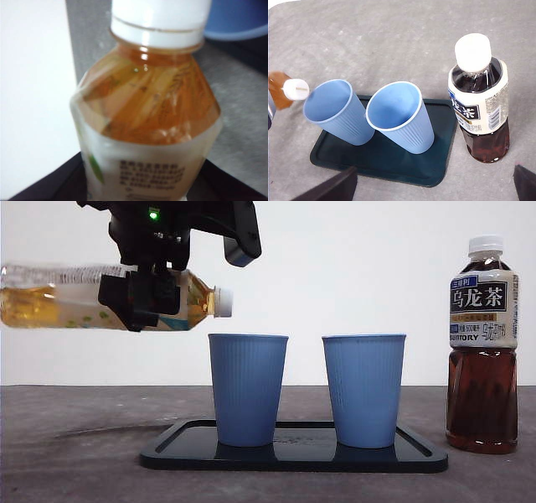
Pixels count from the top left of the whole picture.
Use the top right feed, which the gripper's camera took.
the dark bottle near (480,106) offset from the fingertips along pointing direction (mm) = 108
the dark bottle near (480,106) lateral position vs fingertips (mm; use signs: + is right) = +43
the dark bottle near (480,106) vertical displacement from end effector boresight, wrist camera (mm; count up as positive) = +2
